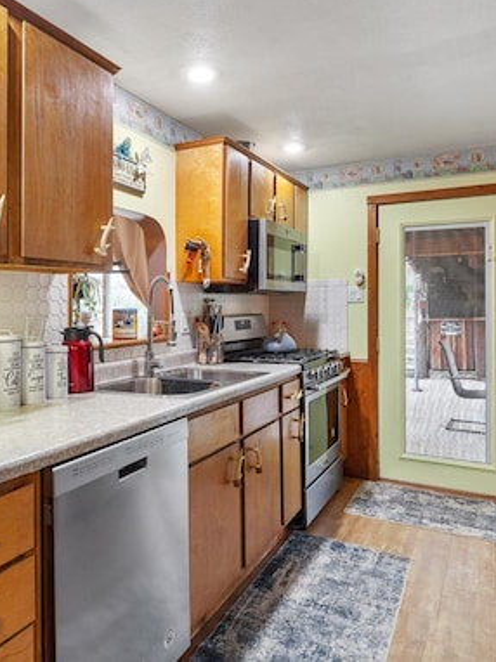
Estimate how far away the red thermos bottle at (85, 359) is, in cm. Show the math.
Endpoints: (80, 325), (88, 392)
Physical size ≈ 25.0 cm
Apparent size = √((88 - 80)² + (392 - 325)²) = 67 px
Focal length ≈ 540 px
Distance = focal length × physical size / apparent size = 540 × 25.0 / 67 = 201.5 cm
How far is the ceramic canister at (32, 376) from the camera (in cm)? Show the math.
Endpoints: (34, 340), (33, 404)
Physical size ≈ 21.3 cm
Apparent size = √((34 - 33)² + (404 - 340)²) = 64 px
Distance = focal length × physical size / apparent size = 540 × 21.3 / 64 = 179.7 cm
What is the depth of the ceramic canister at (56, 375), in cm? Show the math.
Endpoints: (57, 343), (58, 399)
Physical size ≈ 19.5 cm
Apparent size = √((58 - 57)² + (399 - 343)²) = 56 px
Distance = focal length × physical size / apparent size = 540 × 19.5 / 56 = 188.0 cm
